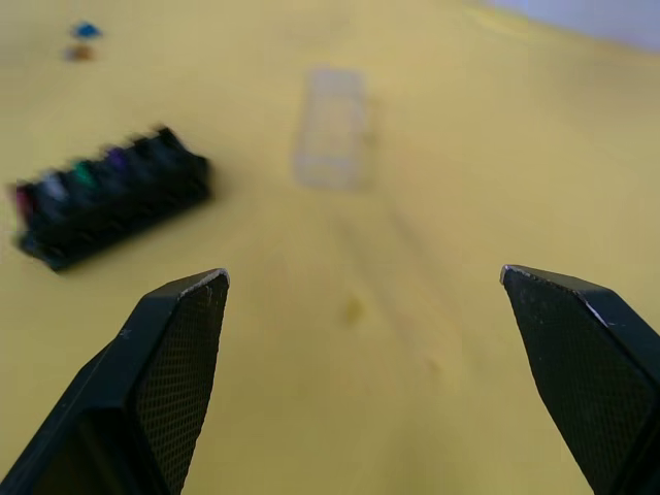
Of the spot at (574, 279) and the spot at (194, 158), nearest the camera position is the spot at (574, 279).
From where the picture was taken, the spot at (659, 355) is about 2.4 inches away.
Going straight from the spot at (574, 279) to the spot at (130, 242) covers 8.4 inches.
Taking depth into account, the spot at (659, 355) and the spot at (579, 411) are 0.7 inches apart.
